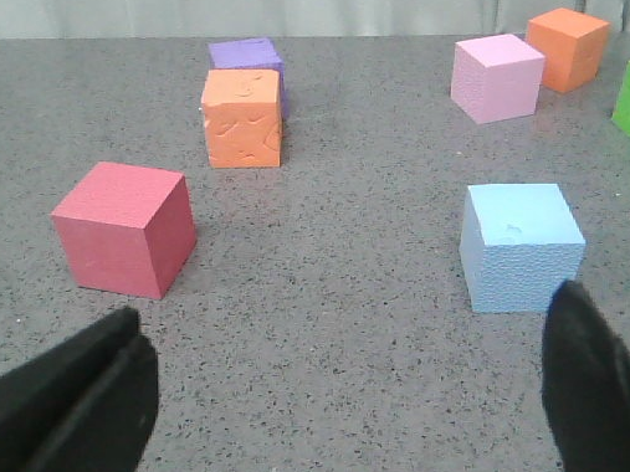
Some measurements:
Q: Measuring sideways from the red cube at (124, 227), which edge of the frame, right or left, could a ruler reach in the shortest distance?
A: left
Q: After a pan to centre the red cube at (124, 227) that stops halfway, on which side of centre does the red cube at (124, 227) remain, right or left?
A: left
